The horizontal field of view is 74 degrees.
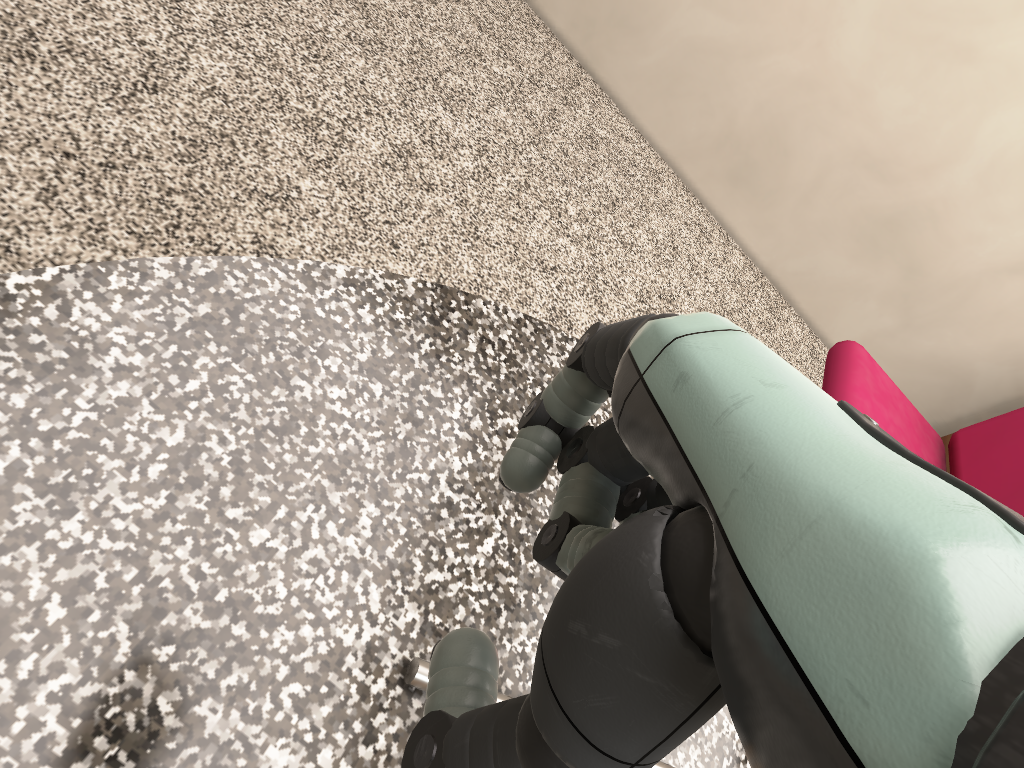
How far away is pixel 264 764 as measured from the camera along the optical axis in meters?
0.345

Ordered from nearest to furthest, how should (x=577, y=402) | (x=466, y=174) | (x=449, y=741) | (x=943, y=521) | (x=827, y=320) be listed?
(x=943, y=521) < (x=449, y=741) < (x=577, y=402) < (x=466, y=174) < (x=827, y=320)

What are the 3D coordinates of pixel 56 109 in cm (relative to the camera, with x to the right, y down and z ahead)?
(-83.8, -50.5, 123.9)

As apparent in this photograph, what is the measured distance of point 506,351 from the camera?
0.583 metres

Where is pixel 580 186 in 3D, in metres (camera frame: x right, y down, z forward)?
(0.228, -0.658, 2.244)

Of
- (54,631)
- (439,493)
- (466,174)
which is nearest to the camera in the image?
(54,631)

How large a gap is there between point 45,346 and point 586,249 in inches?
72.87

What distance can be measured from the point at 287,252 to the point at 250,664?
1.186 meters

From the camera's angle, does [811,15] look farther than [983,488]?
Yes

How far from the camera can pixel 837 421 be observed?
0.325ft

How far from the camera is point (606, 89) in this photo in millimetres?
2649

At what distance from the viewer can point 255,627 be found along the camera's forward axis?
1.212 ft

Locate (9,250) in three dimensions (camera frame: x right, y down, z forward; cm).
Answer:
(-81.2, -21.6, 108.8)

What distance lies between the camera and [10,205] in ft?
3.671

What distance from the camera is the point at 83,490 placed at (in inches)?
13.68

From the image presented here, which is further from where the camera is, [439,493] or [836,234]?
[836,234]

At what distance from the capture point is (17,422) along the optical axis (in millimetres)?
343

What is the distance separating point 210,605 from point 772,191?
8.838 feet

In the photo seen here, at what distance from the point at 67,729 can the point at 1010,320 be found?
3093mm

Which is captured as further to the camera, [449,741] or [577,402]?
[577,402]

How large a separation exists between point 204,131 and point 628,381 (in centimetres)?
154.6

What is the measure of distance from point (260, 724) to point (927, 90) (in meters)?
2.667

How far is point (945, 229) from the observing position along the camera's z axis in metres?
2.456
